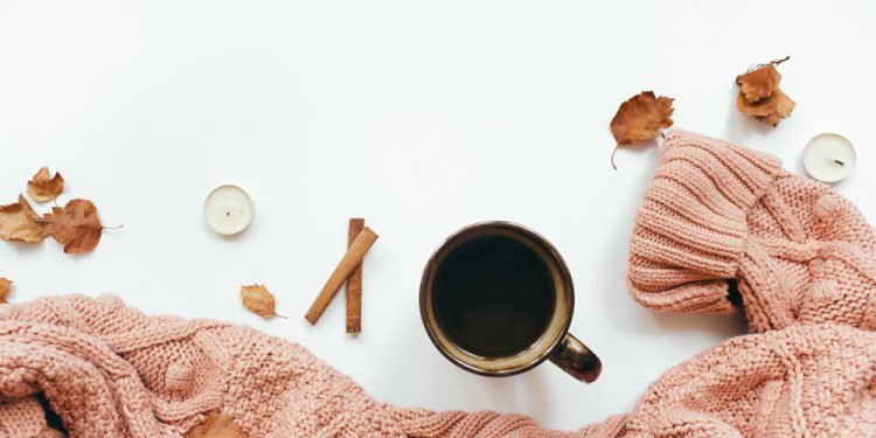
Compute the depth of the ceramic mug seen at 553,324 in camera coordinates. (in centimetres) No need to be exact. 61
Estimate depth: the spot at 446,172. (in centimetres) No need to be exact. 68
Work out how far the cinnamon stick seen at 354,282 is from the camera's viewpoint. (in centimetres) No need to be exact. 67
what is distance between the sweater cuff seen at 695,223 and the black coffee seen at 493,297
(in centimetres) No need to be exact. 15
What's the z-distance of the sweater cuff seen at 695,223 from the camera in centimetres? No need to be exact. 63
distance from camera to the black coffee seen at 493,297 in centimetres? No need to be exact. 62
